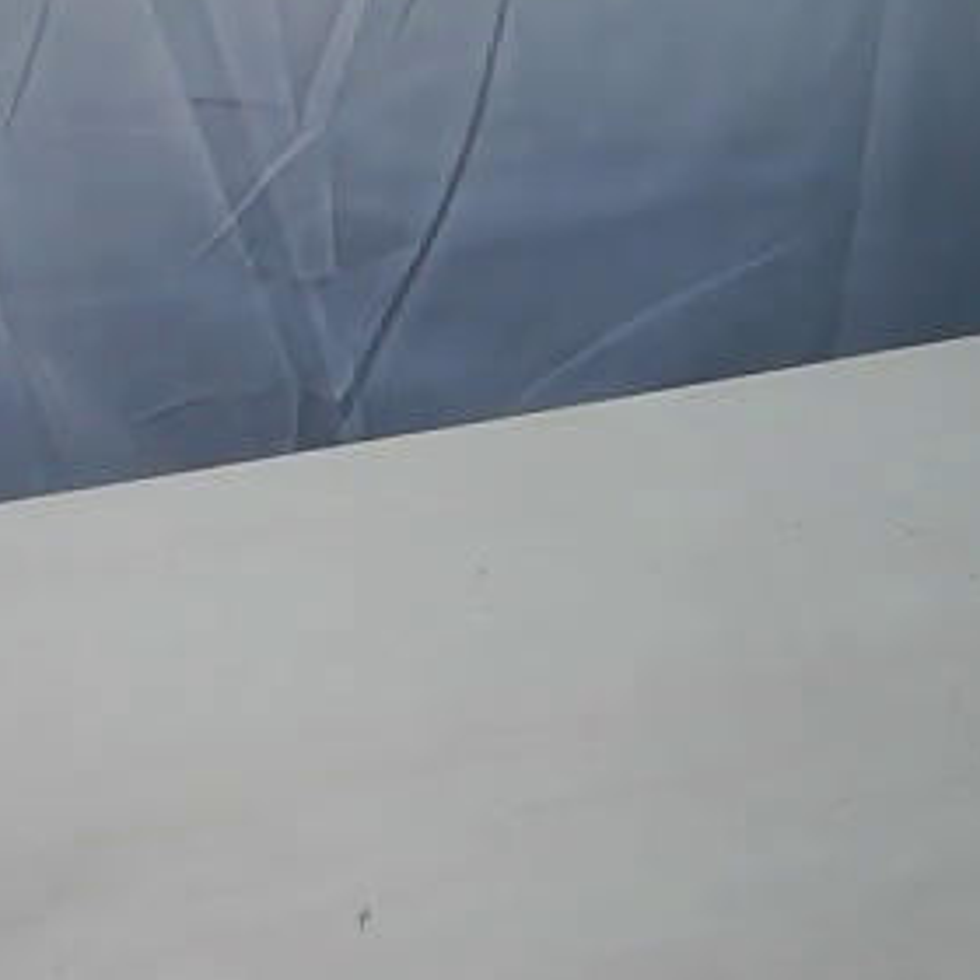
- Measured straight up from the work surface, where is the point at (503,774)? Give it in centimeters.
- It's 0.0 cm up.
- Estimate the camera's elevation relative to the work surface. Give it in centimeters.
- It's 43.5 cm up.
